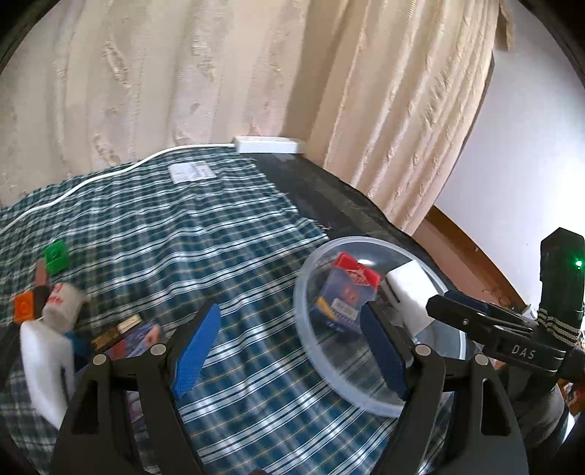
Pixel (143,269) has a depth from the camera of 21.2 centimetres.
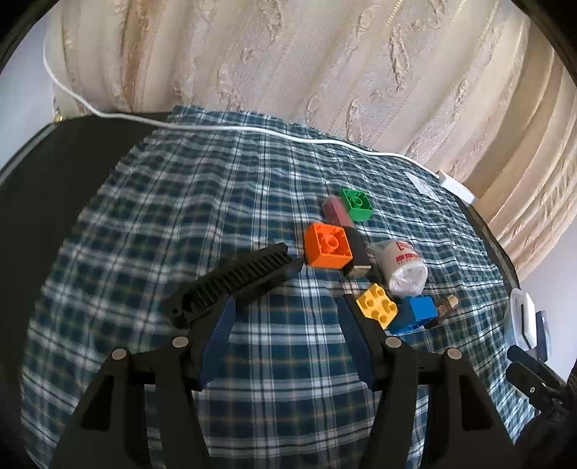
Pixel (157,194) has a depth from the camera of 18.7 centimetres.
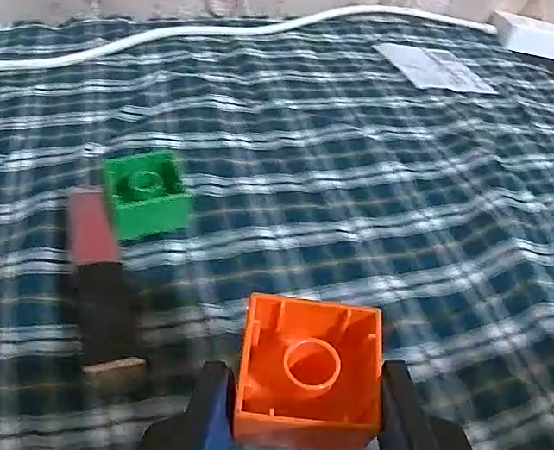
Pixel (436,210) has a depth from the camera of 26.2 centimetres.
